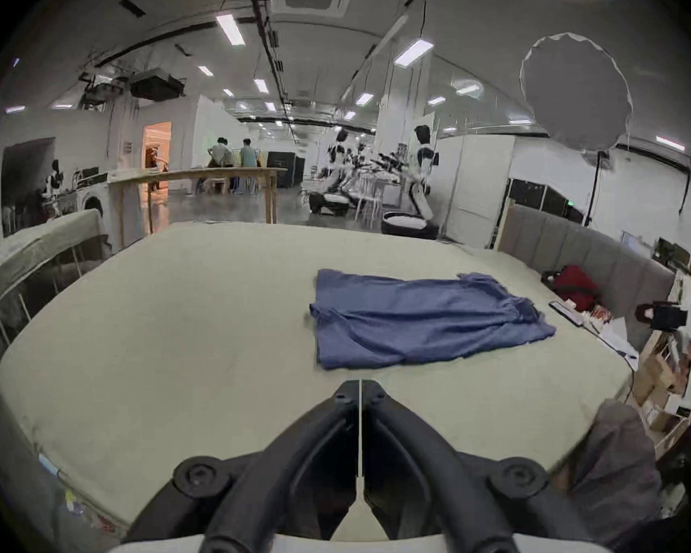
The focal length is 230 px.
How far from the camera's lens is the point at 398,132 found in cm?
508.4

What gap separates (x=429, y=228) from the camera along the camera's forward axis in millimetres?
2595

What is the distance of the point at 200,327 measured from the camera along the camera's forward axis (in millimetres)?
350

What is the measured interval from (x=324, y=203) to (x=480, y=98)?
744.3 cm

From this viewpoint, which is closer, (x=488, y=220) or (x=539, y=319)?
(x=539, y=319)

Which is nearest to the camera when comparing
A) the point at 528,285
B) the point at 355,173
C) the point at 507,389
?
the point at 507,389

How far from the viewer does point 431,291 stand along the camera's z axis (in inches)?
22.91

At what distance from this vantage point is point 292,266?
0.64 m

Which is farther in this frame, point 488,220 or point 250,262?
point 488,220

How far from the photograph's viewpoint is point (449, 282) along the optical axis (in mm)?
640

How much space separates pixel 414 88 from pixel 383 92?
3.264 feet

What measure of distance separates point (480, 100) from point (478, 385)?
951.4cm

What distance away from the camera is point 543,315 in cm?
53.6

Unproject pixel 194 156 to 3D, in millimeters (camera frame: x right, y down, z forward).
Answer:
(-4310, -3412, 4975)

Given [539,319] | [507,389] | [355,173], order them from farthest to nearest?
1. [355,173]
2. [539,319]
3. [507,389]

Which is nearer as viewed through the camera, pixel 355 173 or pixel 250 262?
pixel 250 262

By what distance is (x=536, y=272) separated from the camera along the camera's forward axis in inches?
37.50

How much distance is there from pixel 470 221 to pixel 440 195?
0.92m

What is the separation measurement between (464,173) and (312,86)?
6895mm

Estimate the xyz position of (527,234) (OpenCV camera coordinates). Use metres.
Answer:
(1.057, -0.257, 1.032)

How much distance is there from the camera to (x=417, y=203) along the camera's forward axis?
8.601 feet

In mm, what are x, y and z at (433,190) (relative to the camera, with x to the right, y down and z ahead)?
(1595, -1592, 3757)

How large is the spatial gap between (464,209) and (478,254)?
2368 mm
